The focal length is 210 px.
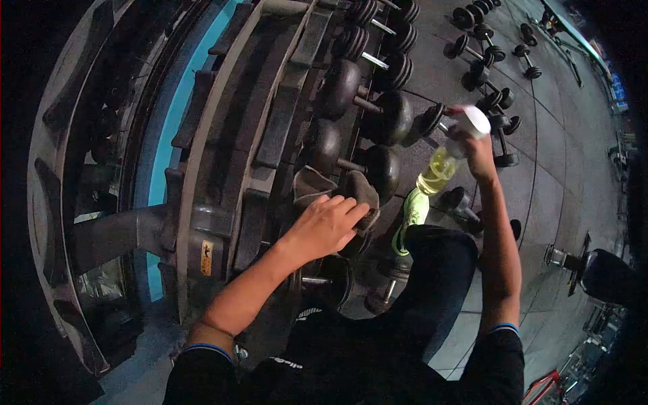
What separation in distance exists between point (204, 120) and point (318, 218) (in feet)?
0.881

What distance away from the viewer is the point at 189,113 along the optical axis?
12.34 inches

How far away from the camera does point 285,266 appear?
0.316m

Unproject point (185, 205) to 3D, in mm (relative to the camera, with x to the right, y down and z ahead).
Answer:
(-263, -2, 332)

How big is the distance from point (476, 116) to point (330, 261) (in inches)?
25.25

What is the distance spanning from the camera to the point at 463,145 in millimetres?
303

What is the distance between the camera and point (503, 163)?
749 mm

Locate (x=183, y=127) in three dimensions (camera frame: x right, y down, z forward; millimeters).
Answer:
(-269, -151, 312)

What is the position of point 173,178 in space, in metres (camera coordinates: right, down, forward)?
(-0.278, -0.052, 0.310)

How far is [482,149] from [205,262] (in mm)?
573

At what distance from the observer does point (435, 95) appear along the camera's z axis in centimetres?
84.8

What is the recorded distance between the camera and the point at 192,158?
1.024ft

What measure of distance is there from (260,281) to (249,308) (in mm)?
58

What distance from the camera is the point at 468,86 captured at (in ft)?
2.552

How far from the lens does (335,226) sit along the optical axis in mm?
325

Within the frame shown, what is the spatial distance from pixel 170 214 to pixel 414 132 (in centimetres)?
92.9

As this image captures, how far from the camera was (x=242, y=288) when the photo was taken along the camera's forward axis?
300 millimetres

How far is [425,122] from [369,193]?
25.74 inches
